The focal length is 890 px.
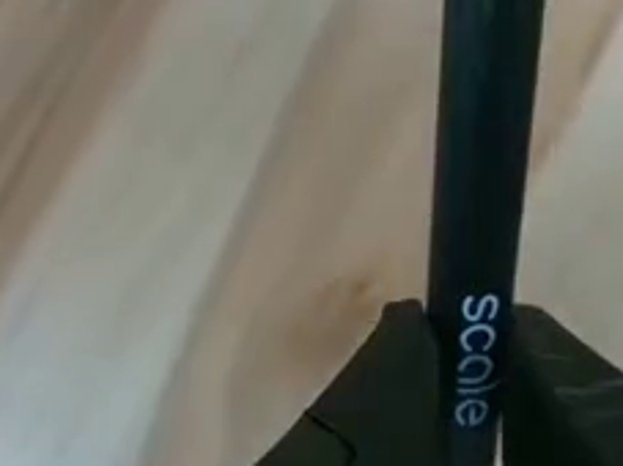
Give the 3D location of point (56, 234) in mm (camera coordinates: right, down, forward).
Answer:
(-36, 0, 129)

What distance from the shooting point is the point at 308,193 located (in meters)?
0.136

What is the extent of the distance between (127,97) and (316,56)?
2.8 cm

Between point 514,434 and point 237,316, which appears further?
point 237,316

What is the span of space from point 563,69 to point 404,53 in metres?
0.028

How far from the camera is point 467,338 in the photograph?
9.7 centimetres

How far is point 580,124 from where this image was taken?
144mm

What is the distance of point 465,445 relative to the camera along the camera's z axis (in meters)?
0.094

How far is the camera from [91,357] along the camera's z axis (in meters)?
0.136

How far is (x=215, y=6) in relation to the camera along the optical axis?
125 millimetres

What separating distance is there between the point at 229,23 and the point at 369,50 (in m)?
0.021

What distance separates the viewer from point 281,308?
5.54 inches

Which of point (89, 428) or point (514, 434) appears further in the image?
point (89, 428)

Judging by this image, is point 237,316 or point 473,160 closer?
point 473,160

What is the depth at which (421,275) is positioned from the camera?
14.5cm

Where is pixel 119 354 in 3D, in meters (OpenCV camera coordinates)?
(-0.028, 0.018, 0.137)

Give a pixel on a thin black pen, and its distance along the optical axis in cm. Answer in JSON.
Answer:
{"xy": [489, 47], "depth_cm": 8.1}
